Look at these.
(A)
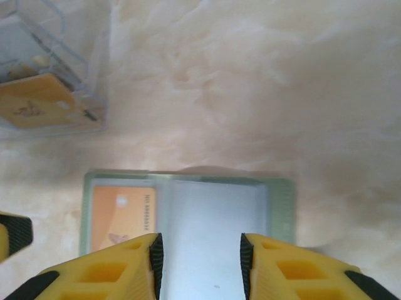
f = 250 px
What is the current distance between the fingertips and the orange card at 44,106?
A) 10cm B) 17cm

B

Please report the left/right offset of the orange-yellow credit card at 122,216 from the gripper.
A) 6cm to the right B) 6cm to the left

B

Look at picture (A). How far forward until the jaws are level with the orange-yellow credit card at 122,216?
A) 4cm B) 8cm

B

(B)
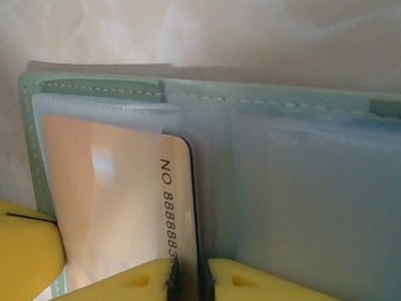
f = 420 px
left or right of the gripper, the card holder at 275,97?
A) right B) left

A

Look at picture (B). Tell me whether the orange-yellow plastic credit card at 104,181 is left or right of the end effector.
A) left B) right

A

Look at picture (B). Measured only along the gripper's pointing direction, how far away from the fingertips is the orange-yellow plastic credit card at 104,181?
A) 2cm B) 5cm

A

